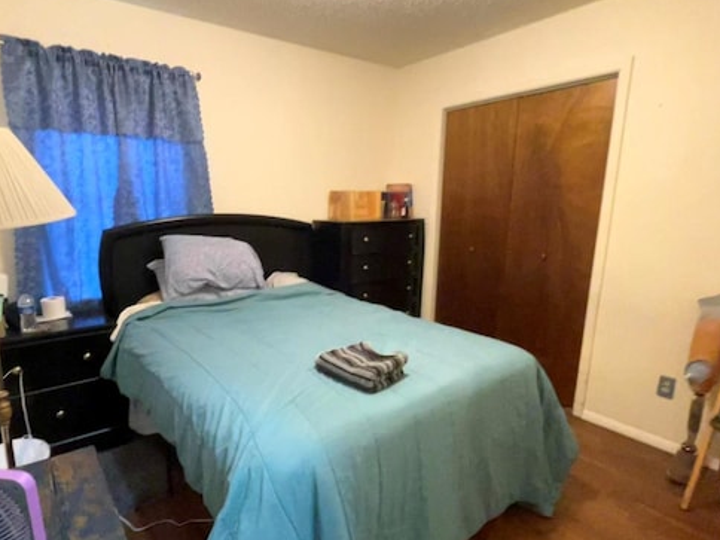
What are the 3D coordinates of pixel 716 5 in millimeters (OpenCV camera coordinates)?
(1577, -1173, 2109)

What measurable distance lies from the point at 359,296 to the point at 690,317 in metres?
1.86

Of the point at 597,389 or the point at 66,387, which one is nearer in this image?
the point at 66,387

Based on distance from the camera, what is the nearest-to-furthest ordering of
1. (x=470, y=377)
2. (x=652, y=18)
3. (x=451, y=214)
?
(x=470, y=377) < (x=652, y=18) < (x=451, y=214)

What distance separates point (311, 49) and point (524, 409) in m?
2.73

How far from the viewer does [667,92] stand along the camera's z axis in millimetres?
2265

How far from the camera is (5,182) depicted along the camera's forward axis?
1083 mm

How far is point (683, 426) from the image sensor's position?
7.60 feet

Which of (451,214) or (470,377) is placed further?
(451,214)

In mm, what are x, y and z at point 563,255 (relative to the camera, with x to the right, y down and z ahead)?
(1222, -84, 2741)

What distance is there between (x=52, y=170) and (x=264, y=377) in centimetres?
165

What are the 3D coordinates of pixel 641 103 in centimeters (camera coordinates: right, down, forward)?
(142, -84, 235)

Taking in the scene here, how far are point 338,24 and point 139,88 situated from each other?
1.23 m

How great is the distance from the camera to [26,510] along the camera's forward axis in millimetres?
801

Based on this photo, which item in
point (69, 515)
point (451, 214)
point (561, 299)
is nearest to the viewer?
point (69, 515)

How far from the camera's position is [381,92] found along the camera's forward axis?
3.59 m

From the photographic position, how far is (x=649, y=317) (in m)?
2.40

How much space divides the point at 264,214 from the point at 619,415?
2496mm

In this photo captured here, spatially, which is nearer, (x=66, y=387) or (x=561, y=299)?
(x=66, y=387)

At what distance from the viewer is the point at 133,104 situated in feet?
7.67

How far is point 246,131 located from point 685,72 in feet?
7.80

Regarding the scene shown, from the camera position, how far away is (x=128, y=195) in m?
2.37

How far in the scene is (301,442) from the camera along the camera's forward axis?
43.3 inches
